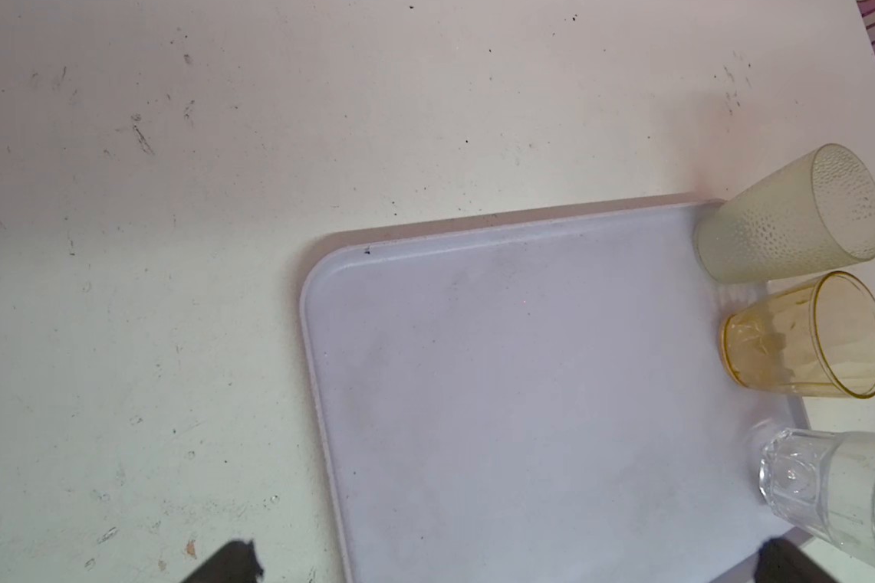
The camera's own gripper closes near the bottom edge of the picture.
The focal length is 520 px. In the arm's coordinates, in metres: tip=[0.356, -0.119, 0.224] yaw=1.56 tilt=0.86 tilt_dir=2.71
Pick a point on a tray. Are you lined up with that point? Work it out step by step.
Tray: at (544, 433)
Going straight down, the gripper lands at: (329, 495)
Error right in the picture ≈ 0.133 m
Error up in the picture ≈ 0.030 m
Picture right, in the arm's axes = (cos(yaw), sin(yaw)) = (cos(1.56), sin(1.56)) = (0.011, 1.000)
Picture up, in the arm's axes = (-sin(yaw), cos(yaw)) = (-1.000, 0.011)
Move = error right * picture right + error up * picture up = 0.133 * (0.011, 1.000) + 0.030 * (-1.000, 0.011) = (-0.029, 0.133) m
New position = tip + move = (0.356, -0.119) + (-0.029, 0.133) = (0.327, 0.014) m
Length of the move = sqrt((-0.029)^2 + 0.133^2) = 0.136 m
Lined up (within 0.02 m)? 0.136 >= 0.02, so no
